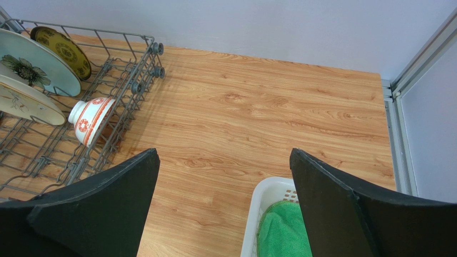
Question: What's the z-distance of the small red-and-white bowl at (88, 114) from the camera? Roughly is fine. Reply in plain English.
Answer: The range from the camera to the small red-and-white bowl is 17 in.

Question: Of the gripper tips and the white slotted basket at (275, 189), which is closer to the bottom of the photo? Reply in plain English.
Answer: The white slotted basket at (275, 189) is nearer the bottom of the photo than the gripper tips.

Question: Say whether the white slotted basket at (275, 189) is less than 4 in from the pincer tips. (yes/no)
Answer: no

